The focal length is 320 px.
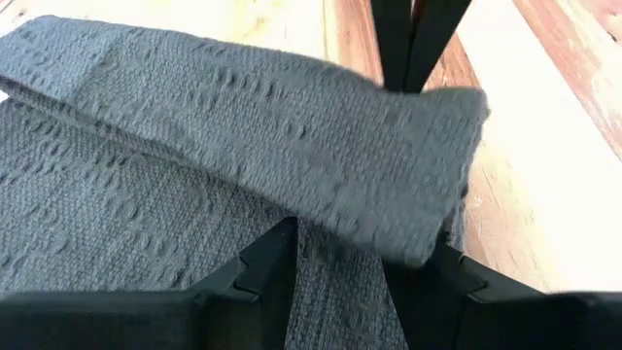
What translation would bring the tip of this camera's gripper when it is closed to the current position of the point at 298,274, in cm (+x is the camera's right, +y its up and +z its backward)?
(-1.5, -1.5, -0.1)

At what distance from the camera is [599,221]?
0.126 metres

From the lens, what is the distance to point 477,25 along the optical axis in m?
0.194

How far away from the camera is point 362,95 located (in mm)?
106

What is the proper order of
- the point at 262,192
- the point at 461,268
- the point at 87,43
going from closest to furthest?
the point at 461,268, the point at 262,192, the point at 87,43

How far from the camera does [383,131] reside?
97 mm

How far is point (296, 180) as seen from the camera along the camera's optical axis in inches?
3.94

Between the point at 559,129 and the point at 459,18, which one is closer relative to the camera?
the point at 459,18

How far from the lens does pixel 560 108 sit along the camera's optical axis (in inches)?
6.20

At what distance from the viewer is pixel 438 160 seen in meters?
0.088

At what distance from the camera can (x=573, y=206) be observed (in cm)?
12.9

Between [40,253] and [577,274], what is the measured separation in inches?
8.01

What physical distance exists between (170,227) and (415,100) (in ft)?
0.338

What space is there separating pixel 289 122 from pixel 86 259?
9.4cm

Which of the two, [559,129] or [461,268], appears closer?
[461,268]

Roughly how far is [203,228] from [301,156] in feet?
0.174

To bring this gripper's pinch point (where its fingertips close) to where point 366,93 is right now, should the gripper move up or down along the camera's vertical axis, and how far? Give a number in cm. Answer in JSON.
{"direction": "up", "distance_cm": 4.7}

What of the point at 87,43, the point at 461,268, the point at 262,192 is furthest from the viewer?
the point at 87,43

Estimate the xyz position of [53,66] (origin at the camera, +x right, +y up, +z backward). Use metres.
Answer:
(-0.120, 0.051, -0.143)

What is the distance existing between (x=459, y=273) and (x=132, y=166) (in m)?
0.136

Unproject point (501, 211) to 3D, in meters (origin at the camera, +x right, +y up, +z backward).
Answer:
(0.078, -0.014, -0.129)

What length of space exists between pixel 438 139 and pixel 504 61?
124 millimetres

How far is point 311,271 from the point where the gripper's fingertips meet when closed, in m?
0.018

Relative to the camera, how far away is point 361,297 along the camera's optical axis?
108mm

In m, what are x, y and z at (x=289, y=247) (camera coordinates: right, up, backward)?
(-0.007, -0.018, -0.083)

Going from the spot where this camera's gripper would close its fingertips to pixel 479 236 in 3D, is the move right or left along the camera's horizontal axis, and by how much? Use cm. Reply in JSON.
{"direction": "right", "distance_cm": 5.6}
